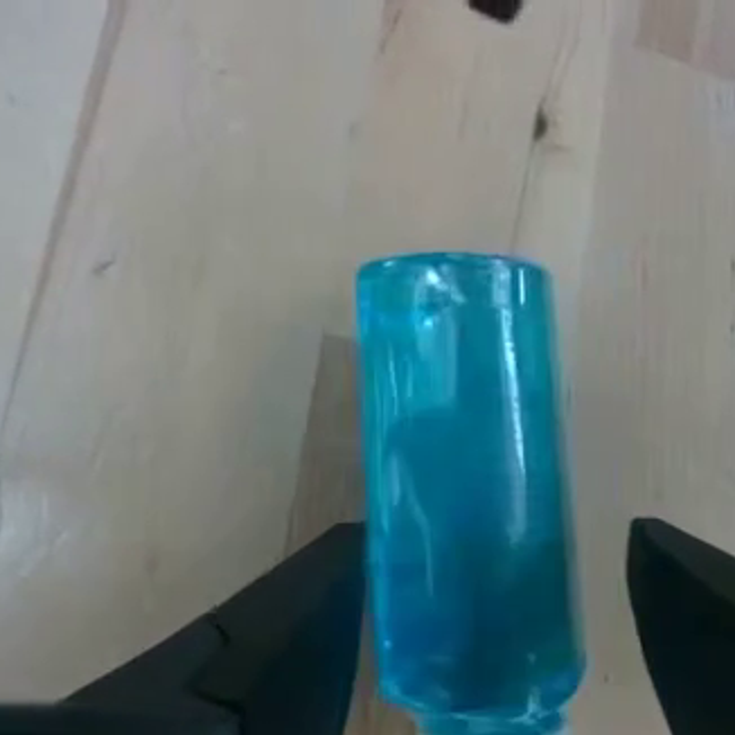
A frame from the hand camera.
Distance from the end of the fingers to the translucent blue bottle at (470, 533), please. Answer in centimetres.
The translucent blue bottle at (470, 533) is 1.7 centimetres away.
